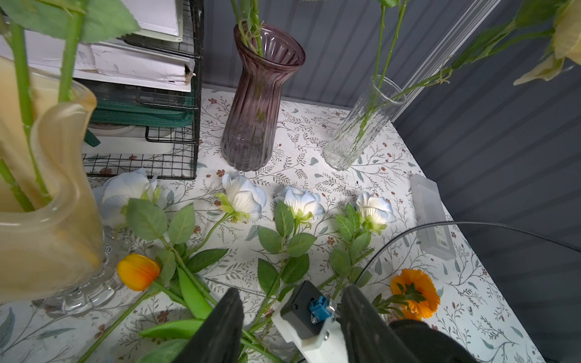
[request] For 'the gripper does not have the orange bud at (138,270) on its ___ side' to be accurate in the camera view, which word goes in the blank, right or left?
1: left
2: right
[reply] 2
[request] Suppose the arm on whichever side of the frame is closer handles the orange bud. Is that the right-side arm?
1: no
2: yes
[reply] 1
